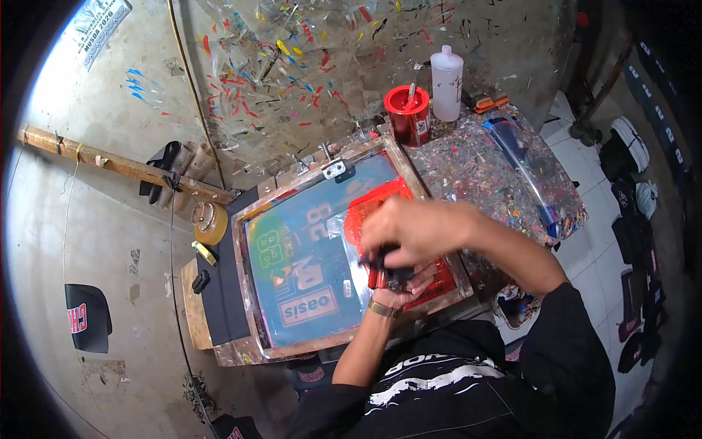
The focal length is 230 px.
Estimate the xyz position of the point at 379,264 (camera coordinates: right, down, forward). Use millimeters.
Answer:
(33, 54, 294)

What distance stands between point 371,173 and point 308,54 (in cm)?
35.7

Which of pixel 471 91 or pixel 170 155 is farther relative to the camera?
pixel 471 91

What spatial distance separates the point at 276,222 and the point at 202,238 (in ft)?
1.084

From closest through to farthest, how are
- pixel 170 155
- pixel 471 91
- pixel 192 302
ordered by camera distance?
1. pixel 170 155
2. pixel 471 91
3. pixel 192 302

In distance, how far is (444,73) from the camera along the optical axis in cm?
42.9

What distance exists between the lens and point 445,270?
46.4cm

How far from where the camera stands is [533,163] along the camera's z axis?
0.461 meters

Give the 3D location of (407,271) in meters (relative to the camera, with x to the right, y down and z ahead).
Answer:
(0.080, 0.072, 0.328)

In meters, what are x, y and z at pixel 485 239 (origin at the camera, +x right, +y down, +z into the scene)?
(0.149, 0.018, 0.224)

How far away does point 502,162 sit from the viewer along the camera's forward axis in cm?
49.8

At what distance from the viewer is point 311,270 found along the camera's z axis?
0.562 m

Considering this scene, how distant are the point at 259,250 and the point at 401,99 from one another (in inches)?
23.07

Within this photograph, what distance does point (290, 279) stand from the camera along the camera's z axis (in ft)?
1.885

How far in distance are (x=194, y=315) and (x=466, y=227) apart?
947mm

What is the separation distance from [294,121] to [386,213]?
1.640 ft

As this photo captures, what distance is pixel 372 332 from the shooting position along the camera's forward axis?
0.352 meters

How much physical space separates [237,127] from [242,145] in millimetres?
74

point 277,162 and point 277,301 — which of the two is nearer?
point 277,301

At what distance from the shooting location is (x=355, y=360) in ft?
1.149

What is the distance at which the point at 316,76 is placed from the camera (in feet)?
1.570

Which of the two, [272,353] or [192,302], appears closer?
[272,353]

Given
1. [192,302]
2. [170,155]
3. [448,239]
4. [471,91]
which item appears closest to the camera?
[448,239]
